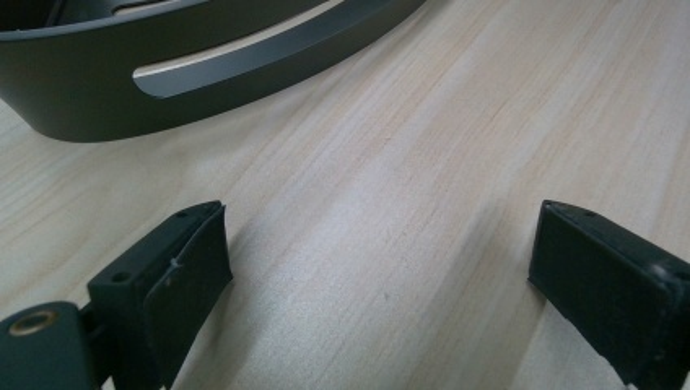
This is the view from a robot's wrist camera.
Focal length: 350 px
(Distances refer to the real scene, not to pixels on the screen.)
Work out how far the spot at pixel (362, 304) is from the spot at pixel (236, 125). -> The Euclidean distance from the spot at pixel (362, 304) to the spot at pixel (236, 125) measures 76 mm.
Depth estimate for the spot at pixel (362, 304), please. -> Relative to the camera, the spot at pixel (362, 304) sits at a depth of 99 mm.
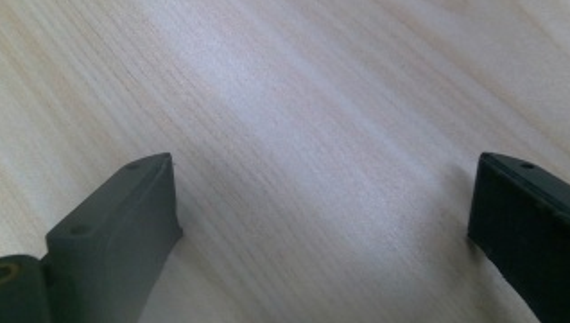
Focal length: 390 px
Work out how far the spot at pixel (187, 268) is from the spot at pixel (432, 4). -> The Euclidean distance from the spot at pixel (187, 268) to the spot at pixel (432, 4) measures 107 mm.
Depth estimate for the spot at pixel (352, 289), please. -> Relative to the camera, the spot at pixel (352, 289) sits at a depth of 104 mm.
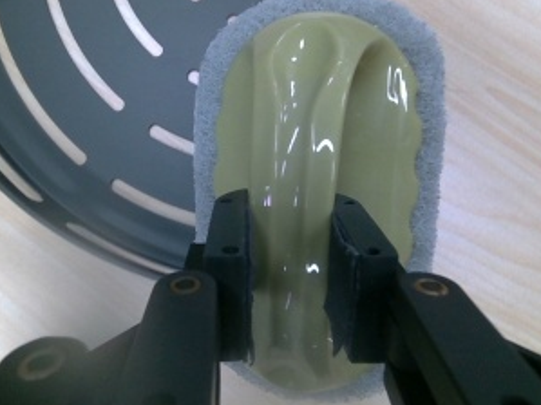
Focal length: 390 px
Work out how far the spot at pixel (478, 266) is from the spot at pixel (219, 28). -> The Euclidean distance from the spot at pixel (478, 266) to the spot at pixel (219, 28) measures 209 mm.
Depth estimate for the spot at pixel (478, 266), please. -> Relative to the camera, the spot at pixel (478, 266) sits at a depth of 238 mm.
